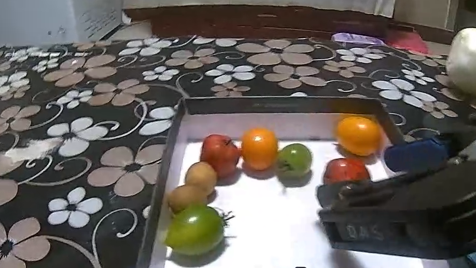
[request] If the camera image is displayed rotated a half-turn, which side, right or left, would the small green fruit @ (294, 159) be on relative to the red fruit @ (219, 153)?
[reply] left
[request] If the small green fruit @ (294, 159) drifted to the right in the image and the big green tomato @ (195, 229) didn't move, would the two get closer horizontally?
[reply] no
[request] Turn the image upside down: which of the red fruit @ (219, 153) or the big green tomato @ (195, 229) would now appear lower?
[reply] the red fruit
